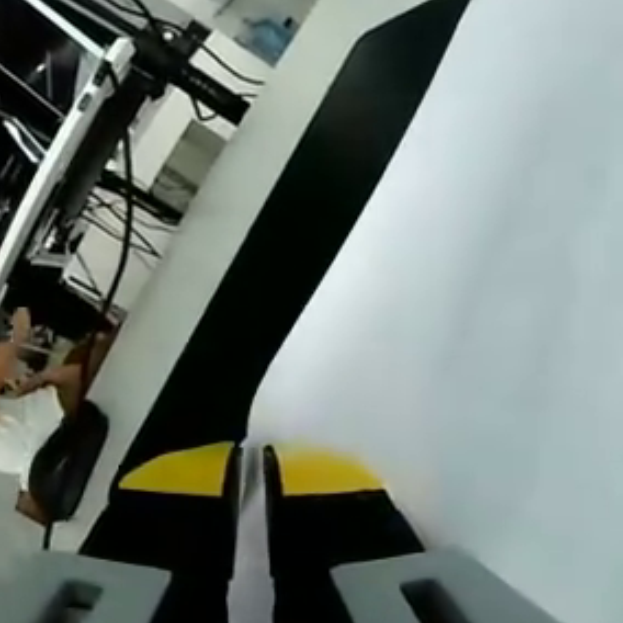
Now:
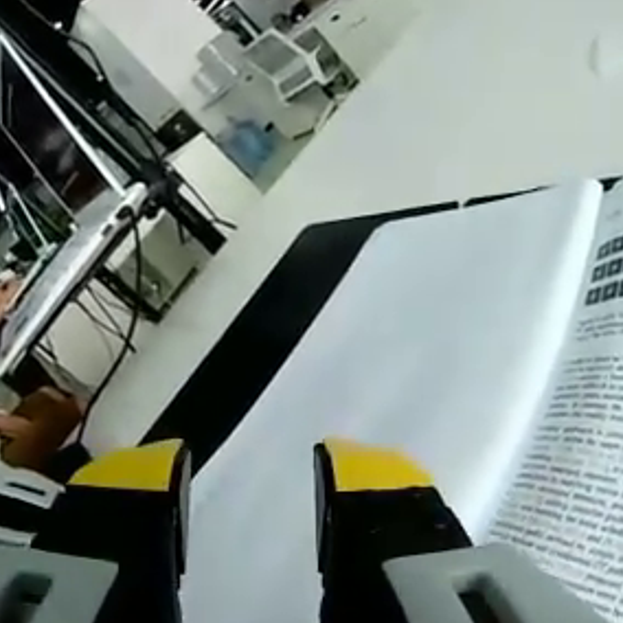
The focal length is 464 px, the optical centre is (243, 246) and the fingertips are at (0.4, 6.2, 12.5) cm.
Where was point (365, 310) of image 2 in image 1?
[485, 89]
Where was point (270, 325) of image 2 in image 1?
[332, 170]
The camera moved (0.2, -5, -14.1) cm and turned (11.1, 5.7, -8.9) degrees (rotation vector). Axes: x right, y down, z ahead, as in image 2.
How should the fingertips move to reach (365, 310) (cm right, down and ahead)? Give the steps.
Match in image 1: (485, 89)
Lens distortion: too large to triangulate
Estimated depth ≈ 27.0 cm
Right of the camera ≈ 7.3 cm
Down from the camera ≈ 3.9 cm
Offset = (right, down, depth) - fingertips = (7.3, 3.9, 27.0) - (0.4, 6.2, 12.5) = (6.9, -2.3, 14.5) cm
Would the fingertips close on that exact spot? no
